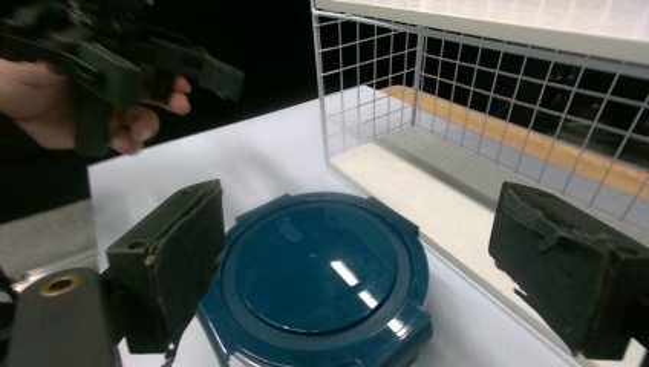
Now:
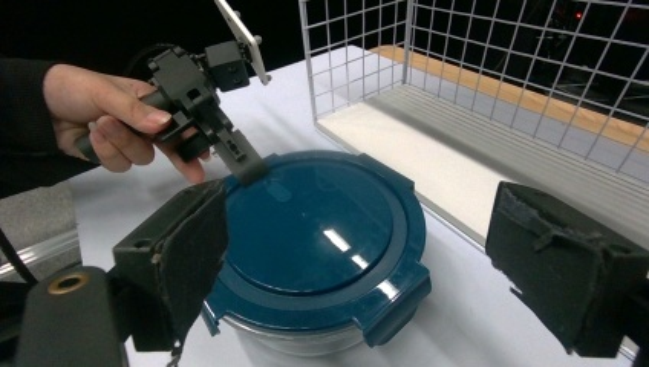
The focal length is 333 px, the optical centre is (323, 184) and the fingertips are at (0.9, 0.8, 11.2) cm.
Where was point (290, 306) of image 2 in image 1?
[297, 346]
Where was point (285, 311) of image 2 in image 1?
[293, 350]
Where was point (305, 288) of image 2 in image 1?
[312, 328]
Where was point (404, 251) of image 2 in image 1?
[408, 295]
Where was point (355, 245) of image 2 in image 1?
[361, 287]
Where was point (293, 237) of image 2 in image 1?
[302, 277]
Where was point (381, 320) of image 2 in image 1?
[384, 363]
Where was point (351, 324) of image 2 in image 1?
[355, 366]
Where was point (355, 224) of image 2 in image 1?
[362, 266]
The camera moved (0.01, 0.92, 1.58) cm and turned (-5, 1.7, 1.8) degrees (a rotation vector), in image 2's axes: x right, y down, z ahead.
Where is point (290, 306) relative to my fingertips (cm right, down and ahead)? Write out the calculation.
In image 1: (297, 346)
Lens distortion: small
Without the rotation = (297, 346) rotated by (5, -1.7, -1.8) degrees = (293, 313)
Shift in y = 313 - 306 = 7 px, too small to triangulate
Depth by eye ~ 16.5 cm
Right of the camera = (x - centre x) * depth / focal length = (290 - 323) * 16.5 / 333 = -1.6 cm
Down from the camera = (y - centre y) * depth / focal length = (306 - 184) * 16.5 / 333 = 6.0 cm
From the fingertips = (right, down, depth) - fingertips = (-1.6, 6.0, 16.5) - (0.9, 0.8, 11.2) = (-2.5, 5.2, 5.3) cm
Between the fingers? no
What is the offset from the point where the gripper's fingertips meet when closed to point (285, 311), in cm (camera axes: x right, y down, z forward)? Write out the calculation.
In image 1: (293, 350)
Lens distortion: small
Without the rotation = (293, 350) rotated by (5, -1.7, -1.8) degrees = (289, 317)
Shift in y = 317 - 311 = 6 px, too small to triangulate
Depth by eye ~ 16.3 cm
Right of the camera = (x - centre x) * depth / focal length = (285 - 323) * 16.3 / 333 = -1.9 cm
Down from the camera = (y - centre y) * depth / focal length = (311 - 184) * 16.3 / 333 = 6.2 cm
From the fingertips = (right, down, depth) - fingertips = (-1.9, 6.2, 16.3) - (0.9, 0.8, 11.2) = (-2.8, 5.4, 5.1) cm
Between the fingers? no
